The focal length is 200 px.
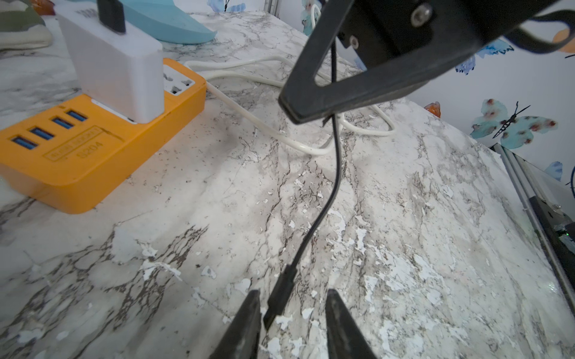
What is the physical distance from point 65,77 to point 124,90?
0.13 metres

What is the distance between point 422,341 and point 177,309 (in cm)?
18.4

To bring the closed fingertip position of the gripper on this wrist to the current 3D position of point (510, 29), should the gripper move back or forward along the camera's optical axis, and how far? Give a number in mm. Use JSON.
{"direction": "back", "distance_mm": 29}

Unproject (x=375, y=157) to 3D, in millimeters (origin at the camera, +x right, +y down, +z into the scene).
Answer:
(128, -36, 304)

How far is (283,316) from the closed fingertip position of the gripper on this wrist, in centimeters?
5.6

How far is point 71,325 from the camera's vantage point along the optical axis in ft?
0.34

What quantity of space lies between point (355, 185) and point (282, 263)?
0.14 m

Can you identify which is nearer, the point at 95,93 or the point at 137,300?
the point at 137,300

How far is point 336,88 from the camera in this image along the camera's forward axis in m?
0.08

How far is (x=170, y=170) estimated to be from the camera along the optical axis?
177mm

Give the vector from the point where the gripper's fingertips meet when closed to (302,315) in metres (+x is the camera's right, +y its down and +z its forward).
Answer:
(0.008, 0.037, 0.047)

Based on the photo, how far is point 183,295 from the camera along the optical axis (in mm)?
127

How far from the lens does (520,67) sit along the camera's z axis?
45.5 cm

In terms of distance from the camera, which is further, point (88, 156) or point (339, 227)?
point (339, 227)

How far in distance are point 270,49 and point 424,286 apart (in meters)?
0.45

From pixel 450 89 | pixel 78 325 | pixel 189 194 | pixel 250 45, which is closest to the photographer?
pixel 78 325

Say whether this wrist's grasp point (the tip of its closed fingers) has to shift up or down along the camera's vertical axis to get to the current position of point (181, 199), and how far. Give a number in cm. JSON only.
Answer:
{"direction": "up", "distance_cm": 3.7}

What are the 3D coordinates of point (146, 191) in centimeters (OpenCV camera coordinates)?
(-11.4, 0.7, 15.9)

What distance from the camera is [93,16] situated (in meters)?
0.12

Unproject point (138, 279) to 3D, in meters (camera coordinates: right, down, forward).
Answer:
(-0.094, 0.056, 0.125)

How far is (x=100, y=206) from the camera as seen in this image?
0.468ft

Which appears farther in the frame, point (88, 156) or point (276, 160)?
point (276, 160)

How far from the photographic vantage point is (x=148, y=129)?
162mm

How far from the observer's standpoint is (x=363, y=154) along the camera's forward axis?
29.8cm

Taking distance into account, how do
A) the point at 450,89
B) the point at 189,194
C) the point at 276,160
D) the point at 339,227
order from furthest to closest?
the point at 450,89
the point at 276,160
the point at 339,227
the point at 189,194

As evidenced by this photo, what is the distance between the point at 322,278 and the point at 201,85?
21.3 cm

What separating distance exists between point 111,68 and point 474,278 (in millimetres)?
374
